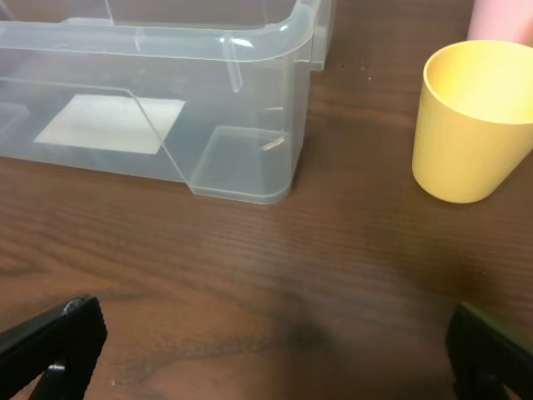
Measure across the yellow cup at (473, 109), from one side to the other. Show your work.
Actual size ≈ 7.3 cm
Opposite edges: (425, 68), (525, 154)
Size in pixels = sqrt((525 - 425)^2 + (154 - 68)^2) = 132 px
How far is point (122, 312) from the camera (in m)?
0.22
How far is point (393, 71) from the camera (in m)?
0.34
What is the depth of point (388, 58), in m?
0.36
